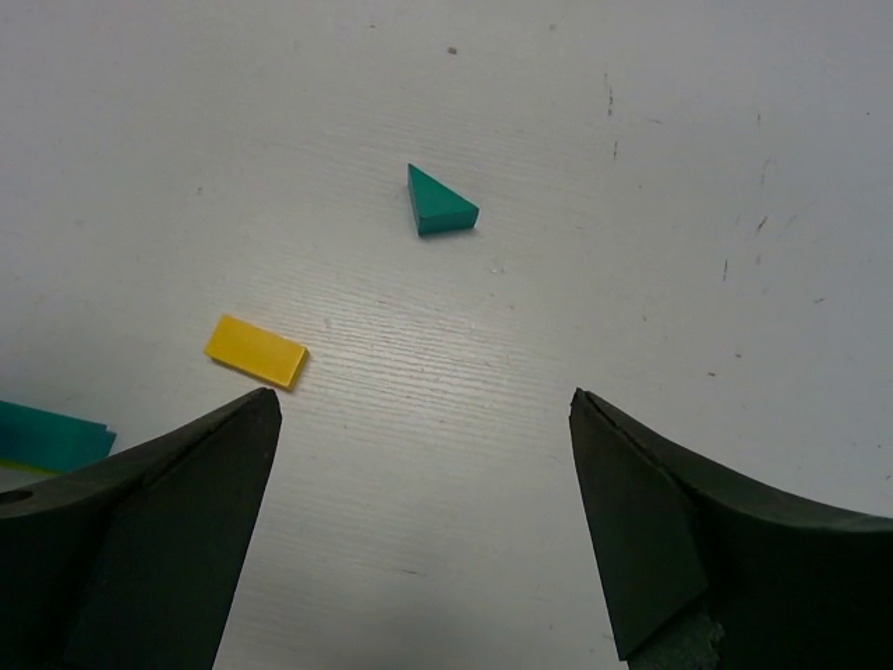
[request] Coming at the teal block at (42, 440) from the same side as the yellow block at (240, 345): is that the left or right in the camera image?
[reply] Right.
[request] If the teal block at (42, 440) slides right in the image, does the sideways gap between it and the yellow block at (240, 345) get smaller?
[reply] Yes.
